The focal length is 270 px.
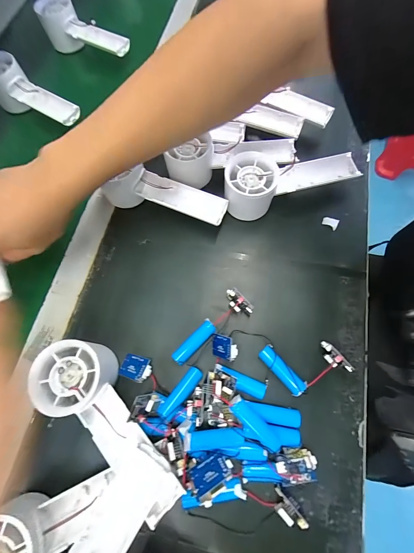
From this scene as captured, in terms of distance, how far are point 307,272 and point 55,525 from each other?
31.1cm

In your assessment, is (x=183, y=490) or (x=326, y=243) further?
(x=326, y=243)

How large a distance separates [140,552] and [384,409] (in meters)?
0.247

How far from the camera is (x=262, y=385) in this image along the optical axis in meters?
0.258

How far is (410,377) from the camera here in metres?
0.282

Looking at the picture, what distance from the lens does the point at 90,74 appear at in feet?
1.543

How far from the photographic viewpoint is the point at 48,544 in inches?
8.10

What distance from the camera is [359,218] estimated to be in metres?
0.318

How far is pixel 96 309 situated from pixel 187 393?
0.131 meters

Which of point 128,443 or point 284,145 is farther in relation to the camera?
point 284,145

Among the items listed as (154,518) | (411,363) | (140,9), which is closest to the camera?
(154,518)

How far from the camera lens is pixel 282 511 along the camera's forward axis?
0.726ft

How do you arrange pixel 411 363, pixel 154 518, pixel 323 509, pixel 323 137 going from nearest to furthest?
pixel 154 518 < pixel 323 509 < pixel 411 363 < pixel 323 137

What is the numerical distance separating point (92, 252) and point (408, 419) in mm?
357

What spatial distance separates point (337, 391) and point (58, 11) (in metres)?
0.652

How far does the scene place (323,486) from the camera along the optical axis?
24.0 cm

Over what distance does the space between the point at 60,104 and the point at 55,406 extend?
0.382 metres

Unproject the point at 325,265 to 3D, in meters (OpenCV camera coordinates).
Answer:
(0.135, -0.013, 0.302)

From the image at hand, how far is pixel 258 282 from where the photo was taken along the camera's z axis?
29.7cm

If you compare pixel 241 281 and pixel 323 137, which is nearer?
pixel 241 281

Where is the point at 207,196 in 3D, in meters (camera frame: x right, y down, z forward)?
(0.001, -0.092, 0.300)

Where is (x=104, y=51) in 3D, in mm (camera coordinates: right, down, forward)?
(-162, -355, 402)

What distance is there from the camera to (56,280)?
0.307 metres
